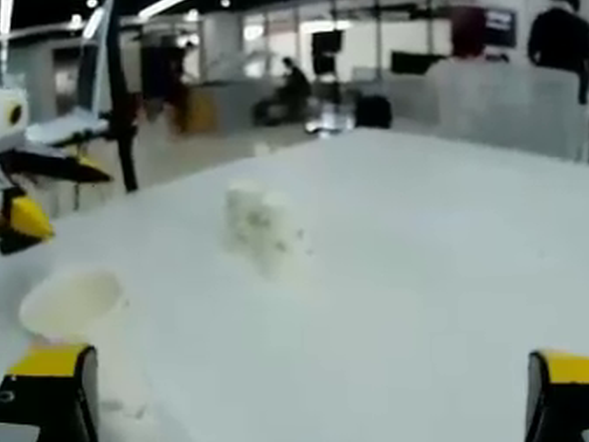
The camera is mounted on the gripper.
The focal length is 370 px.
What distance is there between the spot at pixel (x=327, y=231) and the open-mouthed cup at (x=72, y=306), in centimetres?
Around 36.2 cm, point to point.
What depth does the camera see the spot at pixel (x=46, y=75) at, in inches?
The spot at pixel (x=46, y=75) sits about 187.7 in away.
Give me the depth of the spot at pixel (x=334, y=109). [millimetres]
Depth: 5601 mm.
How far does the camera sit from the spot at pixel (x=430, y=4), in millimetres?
About 4688 mm.
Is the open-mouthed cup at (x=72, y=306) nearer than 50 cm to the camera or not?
yep
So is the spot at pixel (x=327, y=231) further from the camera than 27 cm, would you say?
yep
